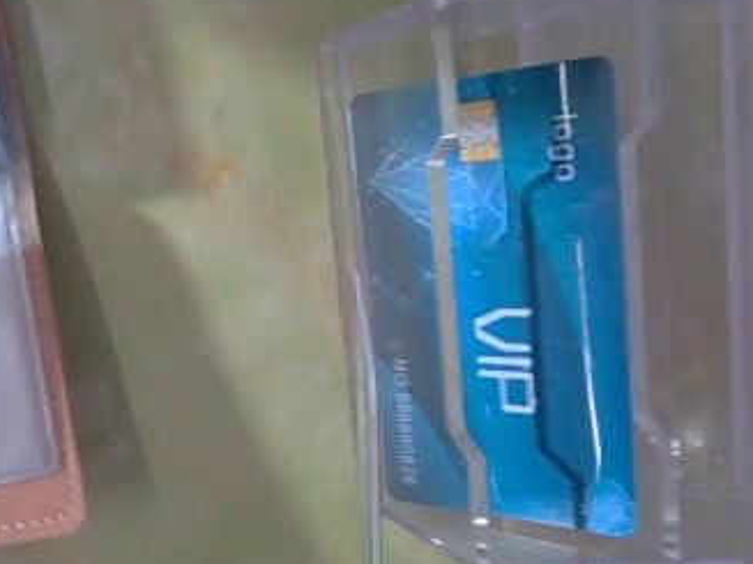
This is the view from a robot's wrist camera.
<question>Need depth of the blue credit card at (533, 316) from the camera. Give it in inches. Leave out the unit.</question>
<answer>6.3</answer>
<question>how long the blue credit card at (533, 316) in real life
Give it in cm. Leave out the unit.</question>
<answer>8.1</answer>
